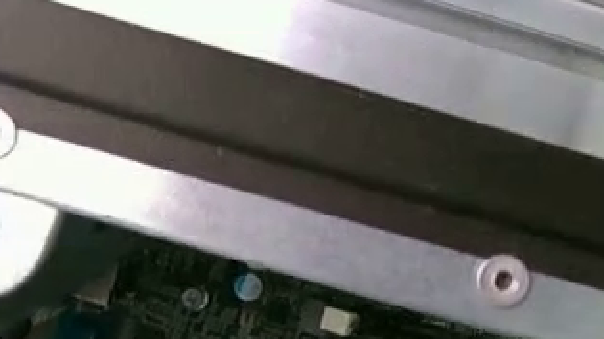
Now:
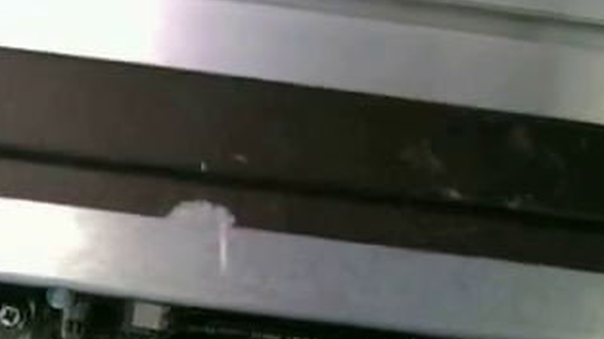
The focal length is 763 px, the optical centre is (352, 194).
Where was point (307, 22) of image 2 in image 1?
[500, 61]
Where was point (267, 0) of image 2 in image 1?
[466, 35]
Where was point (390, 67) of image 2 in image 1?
[570, 116]
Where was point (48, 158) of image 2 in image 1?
out of view
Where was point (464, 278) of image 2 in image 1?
out of view
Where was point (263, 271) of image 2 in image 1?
out of view
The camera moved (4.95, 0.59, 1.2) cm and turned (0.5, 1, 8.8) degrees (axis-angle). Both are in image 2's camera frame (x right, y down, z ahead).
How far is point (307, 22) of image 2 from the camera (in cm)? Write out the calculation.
In image 1: (500, 61)
Lens distortion: small
Corrected for the turn = (500, 61) rotated by (-0.5, -1, -8.8) degrees = (465, 48)
Parallax in x = 465 - 307 = 158 px
Pixels from centre = 465 - 352 = 113 px
Depth = (focal length * move right - pixels from centre * move ahead) / parallax = (763 * 4.95 - 113 * 1.2) / 158 = (3776.85 - 135.6) / 158 = 3641.25 / 158 = 23.0 cm
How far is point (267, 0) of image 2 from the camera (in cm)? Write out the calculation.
In image 1: (466, 35)
Lens distortion: small
Corrected for the turn = (466, 35) rotated by (-0.5, -1, -8.8) degrees = (427, 28)
Parallax in x = 427 - 267 = 160 px
Pixels from centre = 427 - 352 = 75 px
Depth = (focal length * move right - pixels from centre * move ahead) / parallax = (763 * 4.95 - 75 * 1.2) / 160 = (3776.85 - 90) / 160 = 3686.85 / 160 = 23.0 cm
